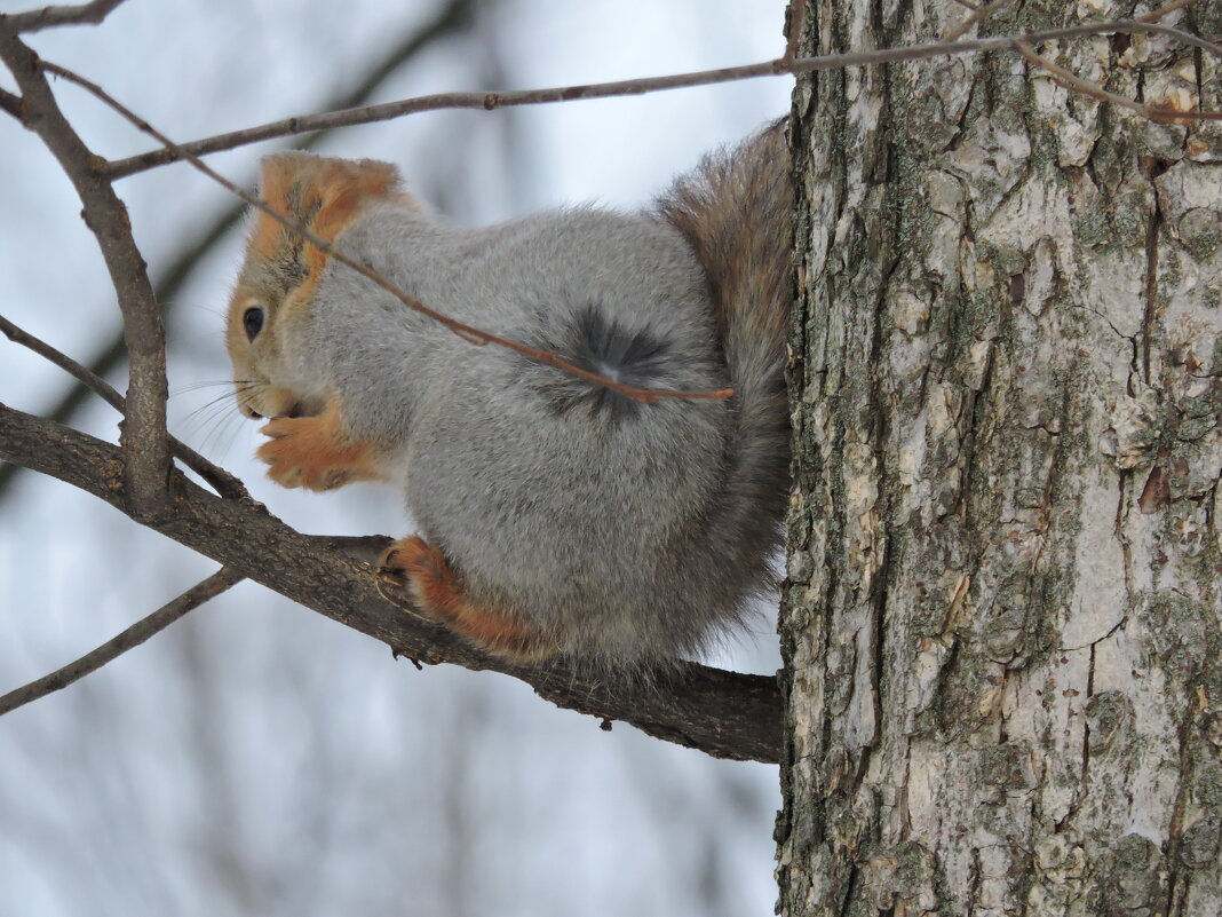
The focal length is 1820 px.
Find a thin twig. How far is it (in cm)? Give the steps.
Position in the image: (374, 276)
Edges: (47, 71), (721, 398)
Apparent span = sqrt((721 - 47)**2 + (398 - 71)**2) = 749 px
Real span ~ 20.5 cm
Distance from the camera = focal length * real span / apparent span = 1820 * 20.5 / 749 = 49.8 cm
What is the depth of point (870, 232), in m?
0.57
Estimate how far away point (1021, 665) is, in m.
0.53
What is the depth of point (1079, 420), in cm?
52.4
